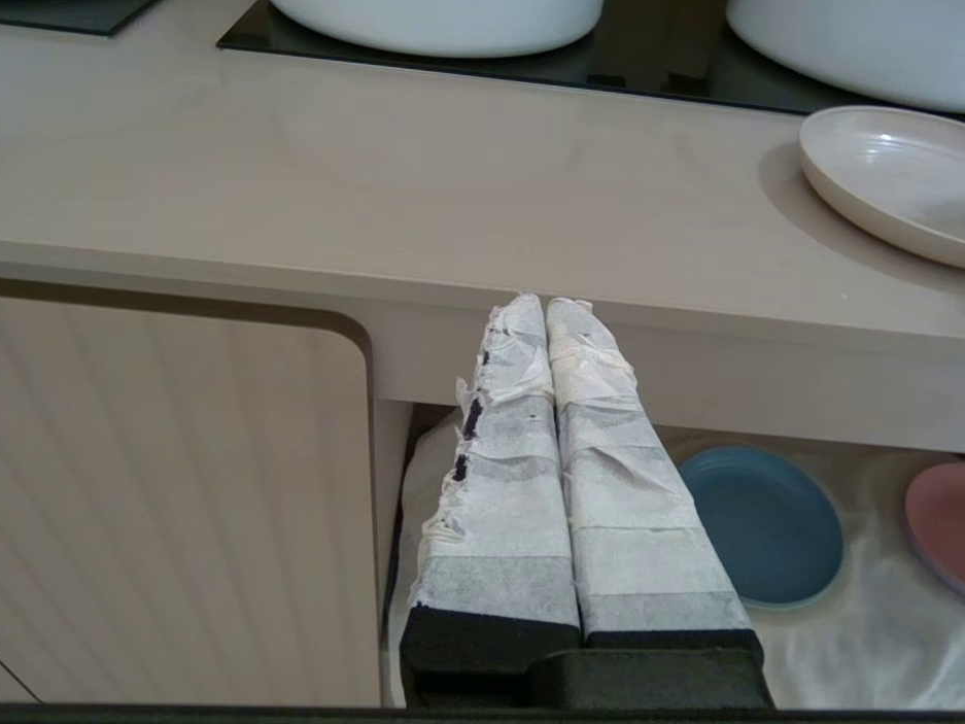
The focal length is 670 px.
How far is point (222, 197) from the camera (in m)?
0.382
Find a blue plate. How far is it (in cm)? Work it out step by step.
Location: (768, 516)
Endpoints: (734, 447), (809, 600)
Size in the image = √((809 - 734)² + (600 - 447)²) = 170 px
Physical size ≈ 18.5 cm
Distance from the camera = focal length × physical size / size in the image = 670 × 18.5 / 170 = 72.9 cm
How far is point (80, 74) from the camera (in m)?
0.472
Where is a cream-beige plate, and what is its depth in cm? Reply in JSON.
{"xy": [937, 184], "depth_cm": 48.4}
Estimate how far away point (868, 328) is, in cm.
36.0
